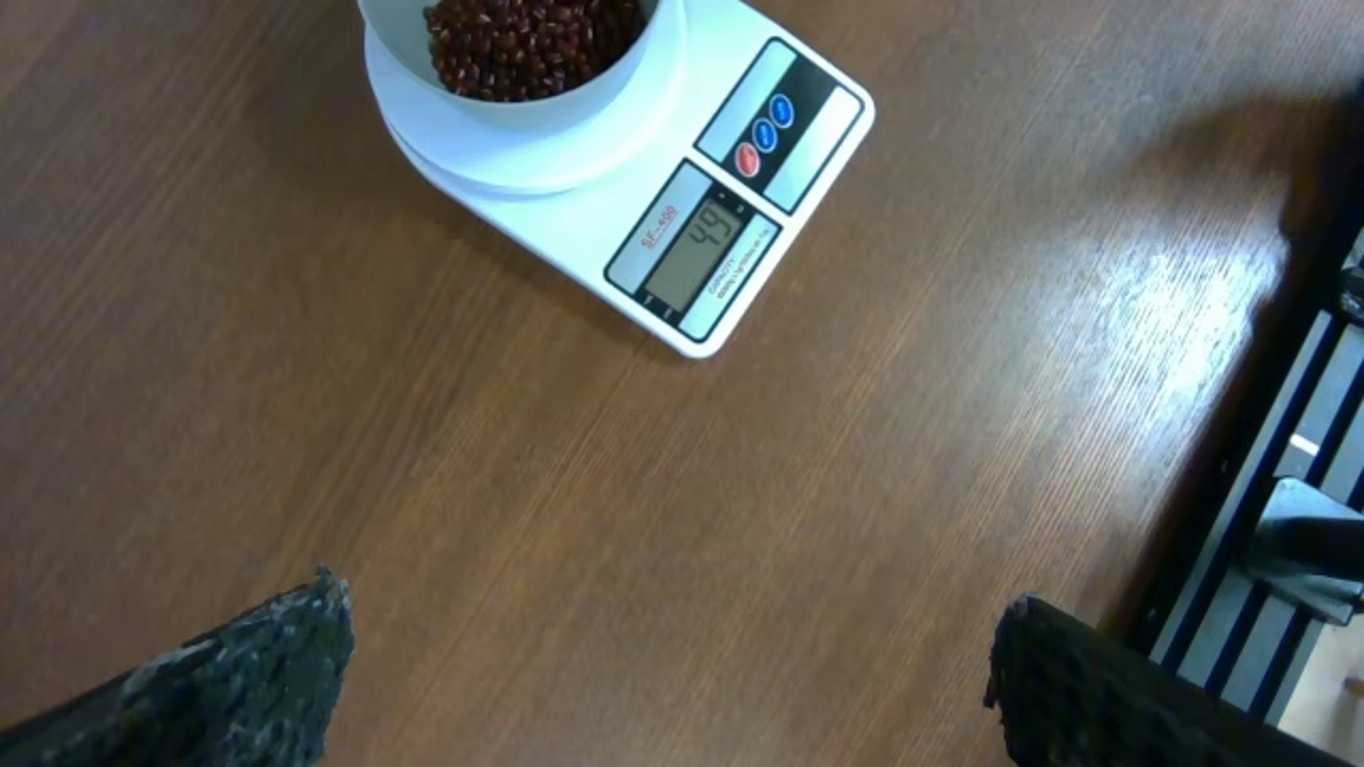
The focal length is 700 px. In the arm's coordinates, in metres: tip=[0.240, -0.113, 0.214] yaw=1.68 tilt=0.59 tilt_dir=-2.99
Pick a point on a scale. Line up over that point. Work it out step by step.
Scale: at (661, 194)
Going straight down, the gripper lands at: (693, 524)
Offset right in the image ~ -0.016 m
Offset up in the image ~ 0.149 m
Image right, in the arm's axes = (cos(yaw), sin(yaw)) = (cos(1.68), sin(1.68)) = (-0.109, 0.994)
Image up, in the arm's axes = (-sin(yaw), cos(yaw)) = (-0.994, -0.109)
Move = offset right * image right + offset up * image up = -0.016 * (-0.109, 0.994) + 0.149 * (-0.994, -0.109) = (-0.146, -0.032) m
New position = tip + move = (0.240, -0.113) + (-0.146, -0.032) = (0.094, -0.145) m
Distance to move = sqrt((-0.146)**2 + (-0.032)**2) = 0.149 m
Lined up already (within 0.02 m)? 0.149 >= 0.02, so no
